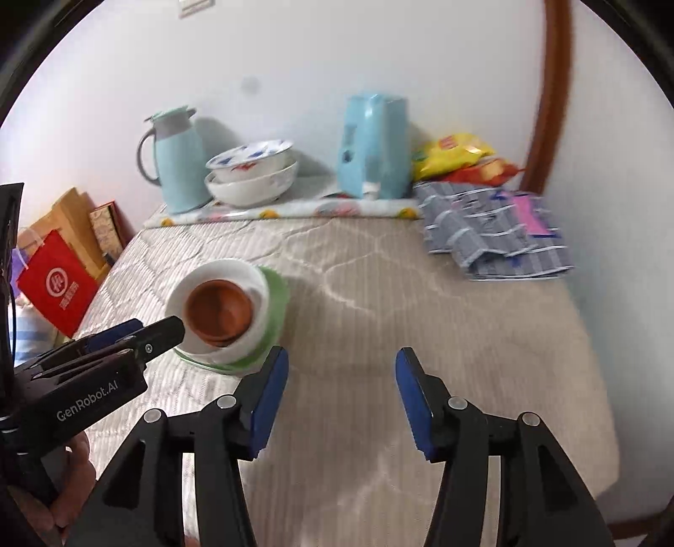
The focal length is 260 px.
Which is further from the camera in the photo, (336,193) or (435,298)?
(336,193)

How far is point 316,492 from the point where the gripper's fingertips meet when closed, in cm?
16.5

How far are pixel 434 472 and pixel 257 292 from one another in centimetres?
25.4

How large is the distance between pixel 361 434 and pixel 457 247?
260 millimetres

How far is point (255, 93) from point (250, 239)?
340 millimetres

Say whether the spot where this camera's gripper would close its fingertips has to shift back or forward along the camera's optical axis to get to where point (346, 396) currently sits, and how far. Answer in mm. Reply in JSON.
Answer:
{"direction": "forward", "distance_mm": 118}

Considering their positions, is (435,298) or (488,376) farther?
(435,298)

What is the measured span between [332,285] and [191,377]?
8.54 inches

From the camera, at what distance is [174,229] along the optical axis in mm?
457

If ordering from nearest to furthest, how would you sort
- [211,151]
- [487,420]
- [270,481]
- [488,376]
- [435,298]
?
[487,420] → [270,481] → [488,376] → [435,298] → [211,151]

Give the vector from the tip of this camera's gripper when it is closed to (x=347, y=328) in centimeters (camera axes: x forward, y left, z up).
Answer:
(17.2, -0.4, -1.2)

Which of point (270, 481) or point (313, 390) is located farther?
point (313, 390)

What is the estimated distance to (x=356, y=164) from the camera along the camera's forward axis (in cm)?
41.8

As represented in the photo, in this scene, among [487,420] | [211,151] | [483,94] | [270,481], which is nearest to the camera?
[487,420]

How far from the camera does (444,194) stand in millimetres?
385

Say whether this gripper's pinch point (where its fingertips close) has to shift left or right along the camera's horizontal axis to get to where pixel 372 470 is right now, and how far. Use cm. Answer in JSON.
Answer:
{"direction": "right", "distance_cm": 2.6}

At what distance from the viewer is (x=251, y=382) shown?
86 mm

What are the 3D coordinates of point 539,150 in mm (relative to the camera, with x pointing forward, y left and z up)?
(435, -486, 338)

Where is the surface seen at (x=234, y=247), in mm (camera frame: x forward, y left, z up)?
(405, 182, 67)

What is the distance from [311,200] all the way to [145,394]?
1.323 ft

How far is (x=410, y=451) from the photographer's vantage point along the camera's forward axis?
20.7 cm

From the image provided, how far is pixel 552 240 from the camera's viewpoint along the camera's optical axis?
0.337 metres

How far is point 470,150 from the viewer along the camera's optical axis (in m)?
0.411

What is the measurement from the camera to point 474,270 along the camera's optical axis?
0.342m

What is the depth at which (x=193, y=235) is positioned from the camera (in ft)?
1.437

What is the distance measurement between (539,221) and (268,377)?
0.487m

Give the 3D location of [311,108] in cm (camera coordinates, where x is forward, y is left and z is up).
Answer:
(45.8, 6.8, 38.4)
